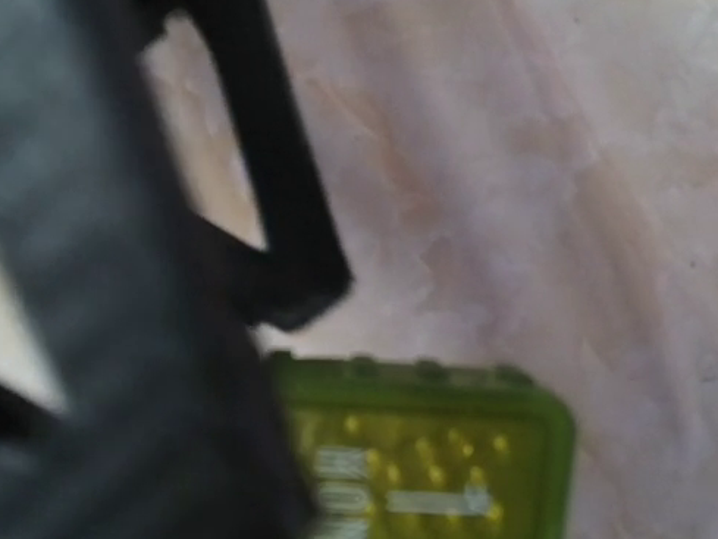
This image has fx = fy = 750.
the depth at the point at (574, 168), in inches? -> 9.1 inches.
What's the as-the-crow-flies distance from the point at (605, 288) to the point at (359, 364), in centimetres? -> About 15.8 centimetres, straight-line.
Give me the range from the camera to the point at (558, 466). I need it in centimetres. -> Somewhere near 8.0 centimetres.
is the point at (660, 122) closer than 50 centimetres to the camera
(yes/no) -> Yes
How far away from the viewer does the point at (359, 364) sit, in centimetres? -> Looks like 8.7 centimetres.
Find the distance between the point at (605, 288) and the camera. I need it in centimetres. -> Estimated at 22.5 centimetres.
